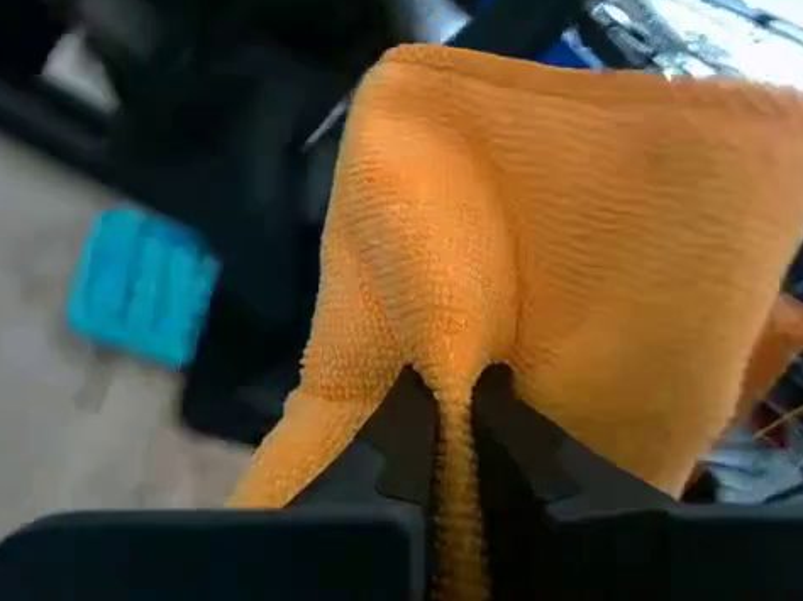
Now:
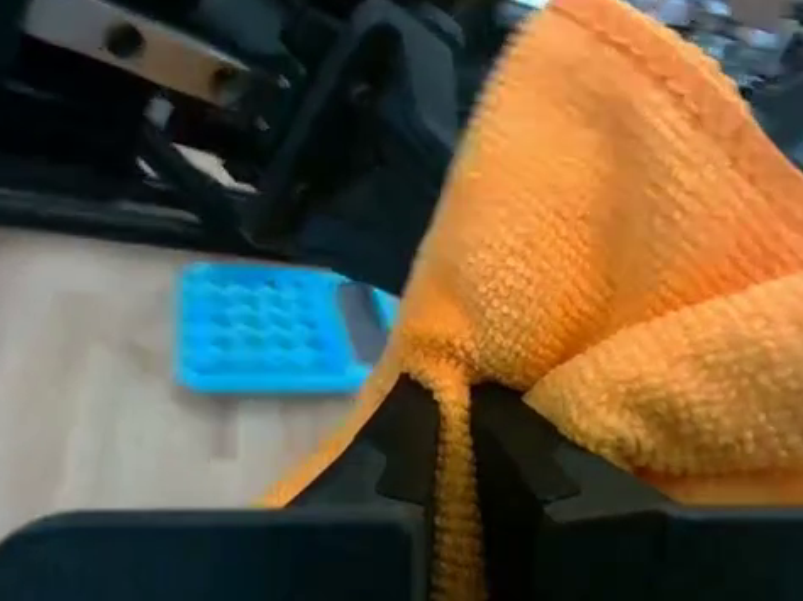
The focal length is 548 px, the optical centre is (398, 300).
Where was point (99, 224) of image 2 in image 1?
[26, 137]
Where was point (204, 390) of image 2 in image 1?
[90, 341]
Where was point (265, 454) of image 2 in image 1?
[136, 424]
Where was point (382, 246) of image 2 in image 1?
moved
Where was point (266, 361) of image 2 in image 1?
[167, 332]
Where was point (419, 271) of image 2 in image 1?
moved
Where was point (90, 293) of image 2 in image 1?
out of view
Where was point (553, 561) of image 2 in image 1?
on the gripper
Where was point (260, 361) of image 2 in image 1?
[161, 329]
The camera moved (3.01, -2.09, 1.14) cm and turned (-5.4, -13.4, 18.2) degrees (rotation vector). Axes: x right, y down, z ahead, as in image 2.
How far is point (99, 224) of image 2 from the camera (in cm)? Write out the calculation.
In image 1: (26, 137)
Lens distortion: small
Corrected for the turn = (26, 137) rotated by (5.4, 13.4, -18.2) degrees = (148, 198)
Parallax in x = 148 − 99 = 49 px
Pixels from centre = 148 − 398 = -250 px
Depth = (focal length × move right − pixels from centre × move ahead) ÷ parallax = (548 × 3.01 − (-250) × 1.14) ÷ 49 = (1649.48 − (-285)) ÷ 49 = 1934.48 ÷ 49 = 39.5 cm
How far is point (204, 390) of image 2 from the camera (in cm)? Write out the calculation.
In image 1: (90, 341)
Lens distortion: small
Corrected for the turn = (90, 341) rotated by (5.4, 13.4, -18.2) degrees = (259, 354)
Parallax in x = 259 − 204 = 55 px
Pixels from centre = 259 − 398 = -139 px
Depth = (focal length × move right − pixels from centre × move ahead) ÷ parallax = (548 × 3.01 − (-139) × 1.14) ÷ 55 = (1649.48 − (-158.46)) ÷ 55 = 1807.94 ÷ 55 = 32.9 cm
